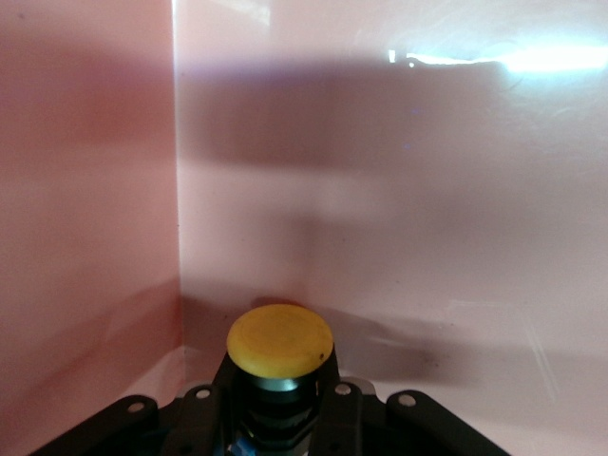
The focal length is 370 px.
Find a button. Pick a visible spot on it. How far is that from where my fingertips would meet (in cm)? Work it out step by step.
Where the fingertips would meet: at (281, 363), depth ~ 16.4 cm
Button: at (280, 342), depth ~ 13.2 cm
Ahead = object depth - fingertip depth = 13.2 - 16.4 = -3.2 cm
Right of the fingertips ~ 0.2 cm
Down from the fingertips ~ -1.9 cm
Distance = sqrt(ahead**2 + right**2 + down**2) = sqrt((-3.2)**2 + 0.2**2 + (-1.9)**2) = 3.7 cm
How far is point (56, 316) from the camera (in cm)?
11.3
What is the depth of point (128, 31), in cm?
11.4
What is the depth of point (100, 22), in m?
0.105
